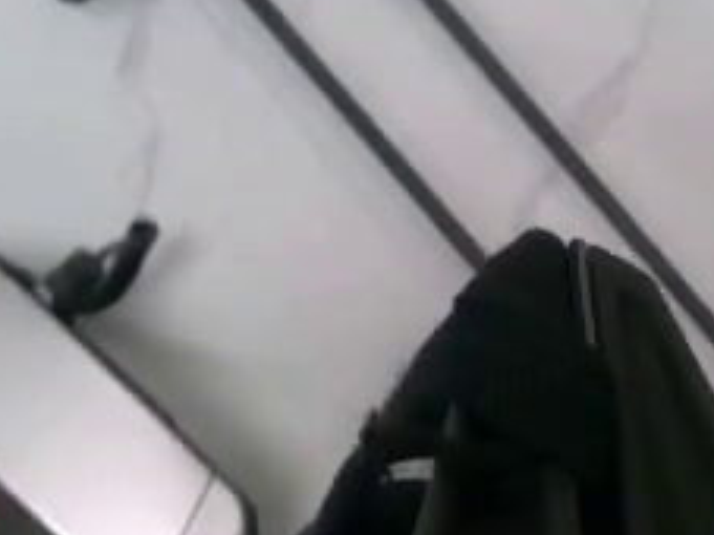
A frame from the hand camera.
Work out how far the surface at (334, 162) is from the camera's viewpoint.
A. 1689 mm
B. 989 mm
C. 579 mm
B. 989 mm
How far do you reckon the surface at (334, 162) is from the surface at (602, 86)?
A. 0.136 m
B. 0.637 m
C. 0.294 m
C. 0.294 m
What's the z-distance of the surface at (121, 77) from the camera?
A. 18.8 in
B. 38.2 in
B. 38.2 in
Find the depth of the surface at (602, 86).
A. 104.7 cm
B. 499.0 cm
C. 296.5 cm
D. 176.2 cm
A. 104.7 cm
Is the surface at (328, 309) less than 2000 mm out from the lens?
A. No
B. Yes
B. Yes
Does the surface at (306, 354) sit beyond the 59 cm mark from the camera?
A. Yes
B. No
A. Yes
